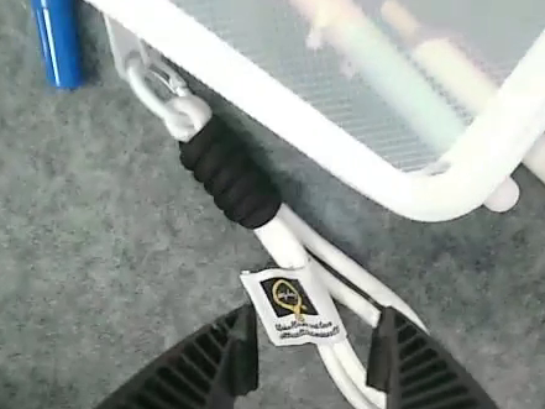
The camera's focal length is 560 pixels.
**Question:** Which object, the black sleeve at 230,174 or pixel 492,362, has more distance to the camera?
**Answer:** Pixel 492,362, by depth.

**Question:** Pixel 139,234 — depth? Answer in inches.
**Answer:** 7.0 in, roughly.

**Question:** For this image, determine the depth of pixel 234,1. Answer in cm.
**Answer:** It's 15.8 cm away.

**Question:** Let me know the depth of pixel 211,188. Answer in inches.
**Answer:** Roughly 6.2 in.

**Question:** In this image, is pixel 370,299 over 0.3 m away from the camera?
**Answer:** no

